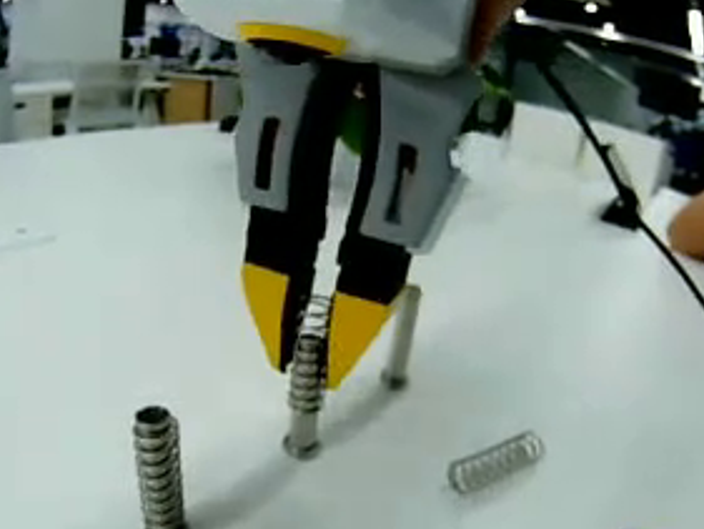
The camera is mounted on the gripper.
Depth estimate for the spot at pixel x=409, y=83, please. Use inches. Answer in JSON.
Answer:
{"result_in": 6.4}
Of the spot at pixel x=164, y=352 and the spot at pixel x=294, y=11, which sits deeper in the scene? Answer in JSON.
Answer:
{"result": "spot at pixel x=164, y=352"}
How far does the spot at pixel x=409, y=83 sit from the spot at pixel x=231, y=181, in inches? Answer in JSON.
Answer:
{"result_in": 23.0}
